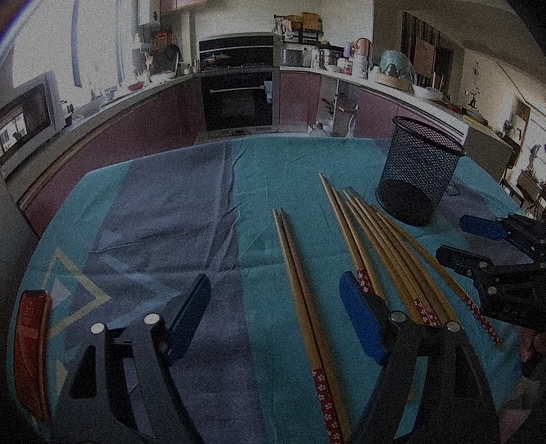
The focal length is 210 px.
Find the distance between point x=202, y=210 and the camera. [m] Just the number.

0.189

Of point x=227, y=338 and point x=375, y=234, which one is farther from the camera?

point x=375, y=234

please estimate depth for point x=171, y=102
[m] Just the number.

1.152

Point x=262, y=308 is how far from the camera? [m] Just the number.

0.123

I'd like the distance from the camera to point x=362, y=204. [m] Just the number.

0.196

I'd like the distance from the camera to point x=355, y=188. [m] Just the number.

0.220

